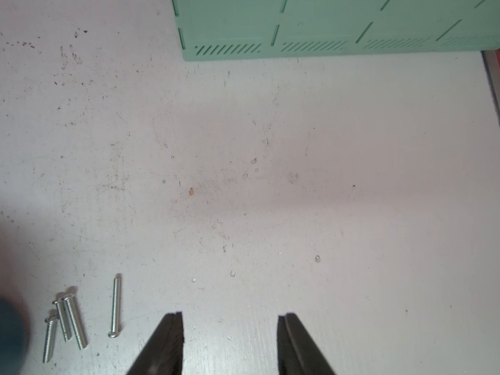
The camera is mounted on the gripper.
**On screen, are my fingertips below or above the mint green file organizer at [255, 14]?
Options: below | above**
below

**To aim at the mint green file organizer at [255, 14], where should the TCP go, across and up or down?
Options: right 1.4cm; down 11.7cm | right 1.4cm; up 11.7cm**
right 1.4cm; up 11.7cm

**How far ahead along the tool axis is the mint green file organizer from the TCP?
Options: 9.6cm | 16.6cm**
16.6cm

